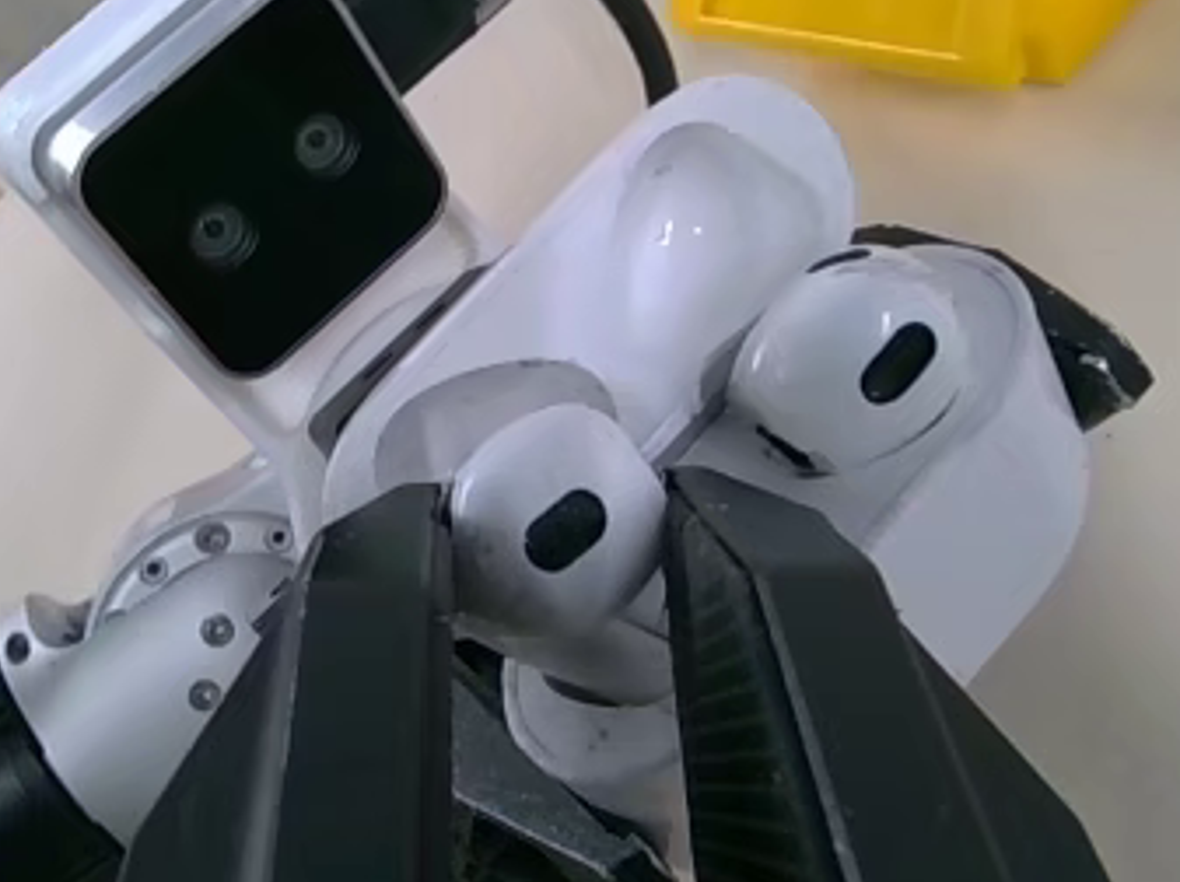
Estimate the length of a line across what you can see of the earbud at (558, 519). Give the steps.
Real span: about 1.7 cm
Endpoints: (558, 407), (558, 635)
Apparent span = 635 - 407 = 228 px
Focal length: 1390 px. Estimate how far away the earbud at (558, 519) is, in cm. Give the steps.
Depth = focal length * real span / apparent span = 1390 * 1.7 / 228 = 10.4 cm
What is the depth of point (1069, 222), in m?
0.292
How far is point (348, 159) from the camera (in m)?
0.182
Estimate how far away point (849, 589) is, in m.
0.077
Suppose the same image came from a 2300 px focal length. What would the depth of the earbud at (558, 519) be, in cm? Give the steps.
Depth = focal length * real span / apparent span = 2300 * 1.7 / 228 = 17.1 cm
